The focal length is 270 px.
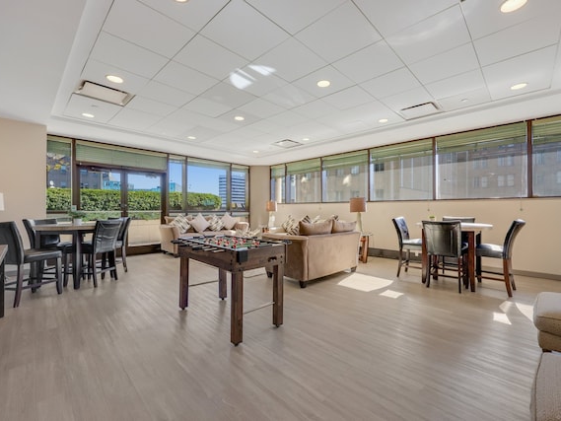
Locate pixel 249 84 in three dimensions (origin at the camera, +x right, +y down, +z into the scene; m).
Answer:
(-0.39, -1.65, 3.50)

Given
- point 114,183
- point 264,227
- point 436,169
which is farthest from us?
point 264,227

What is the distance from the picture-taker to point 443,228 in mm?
3574

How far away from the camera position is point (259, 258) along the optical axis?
8.04 feet

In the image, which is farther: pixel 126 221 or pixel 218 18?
pixel 126 221

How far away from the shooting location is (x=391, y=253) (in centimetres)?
608

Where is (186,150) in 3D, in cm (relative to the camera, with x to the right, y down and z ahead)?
(-241, -157, 703)

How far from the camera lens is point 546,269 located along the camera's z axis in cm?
417

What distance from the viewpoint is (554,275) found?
4.09 m

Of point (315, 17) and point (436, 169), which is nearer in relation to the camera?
point (315, 17)

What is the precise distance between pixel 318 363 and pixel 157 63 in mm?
3435

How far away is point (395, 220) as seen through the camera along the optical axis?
4385 mm

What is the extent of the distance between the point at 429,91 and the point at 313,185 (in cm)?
460

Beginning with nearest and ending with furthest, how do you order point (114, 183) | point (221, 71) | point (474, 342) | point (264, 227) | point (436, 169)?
1. point (474, 342)
2. point (221, 71)
3. point (436, 169)
4. point (114, 183)
5. point (264, 227)

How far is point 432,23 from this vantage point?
7.47 ft

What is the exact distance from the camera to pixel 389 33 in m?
2.43

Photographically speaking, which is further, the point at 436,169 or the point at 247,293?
the point at 436,169

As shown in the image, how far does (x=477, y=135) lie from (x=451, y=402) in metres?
5.20

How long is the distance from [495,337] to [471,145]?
13.7ft

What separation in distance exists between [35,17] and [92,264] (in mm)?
2995

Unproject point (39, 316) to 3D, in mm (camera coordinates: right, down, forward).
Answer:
(-2450, 1089, 2840)

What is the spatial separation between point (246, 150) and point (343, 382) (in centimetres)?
627

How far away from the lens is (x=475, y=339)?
2207 mm
